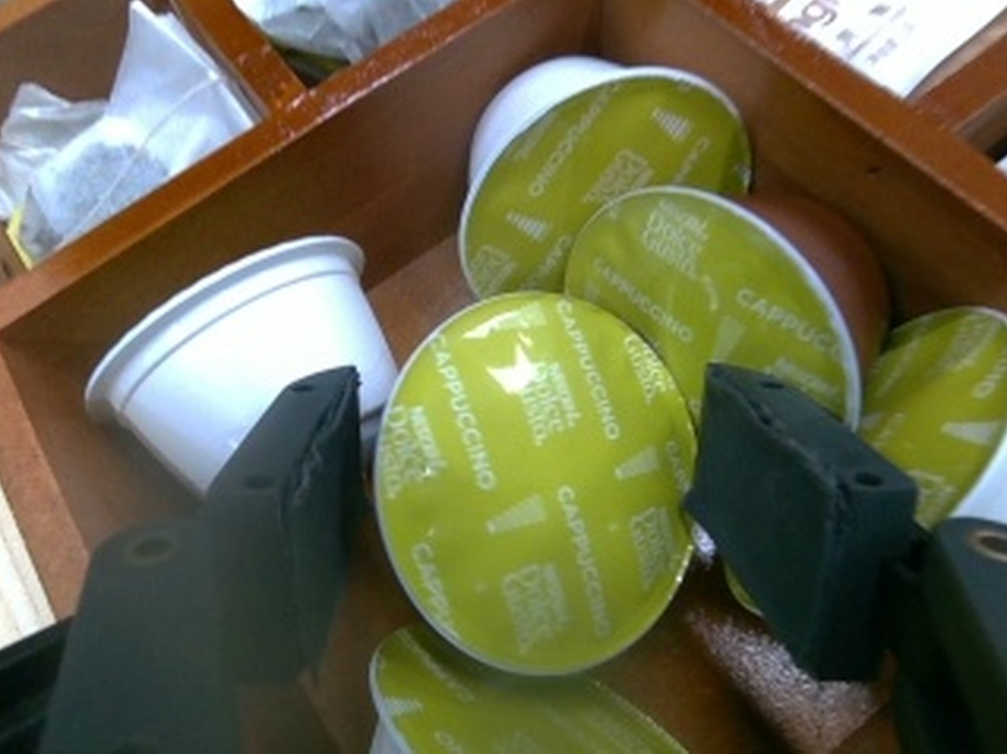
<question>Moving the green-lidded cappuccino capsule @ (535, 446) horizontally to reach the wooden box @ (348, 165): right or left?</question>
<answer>Left.</answer>
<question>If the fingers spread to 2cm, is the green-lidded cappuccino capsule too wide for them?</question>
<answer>Yes.</answer>
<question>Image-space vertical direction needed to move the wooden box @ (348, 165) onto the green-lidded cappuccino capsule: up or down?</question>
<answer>Down.</answer>
